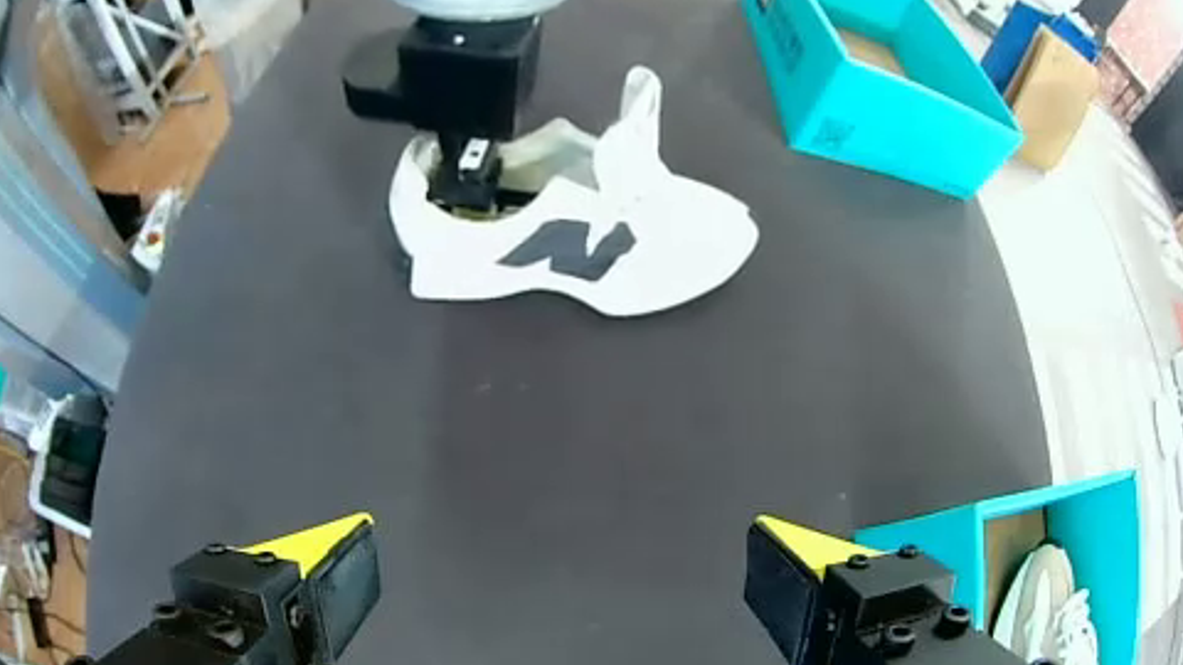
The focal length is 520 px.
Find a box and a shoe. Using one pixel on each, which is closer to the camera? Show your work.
Box: pixel (878, 87), depth ~ 41.5 cm
Shoe: pixel (619, 235), depth ~ 36.6 cm
Comparison: 36.6 < 41.5
Closer to the camera: shoe
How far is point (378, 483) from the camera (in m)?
0.34
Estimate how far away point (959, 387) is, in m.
0.42
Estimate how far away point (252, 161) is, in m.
0.46
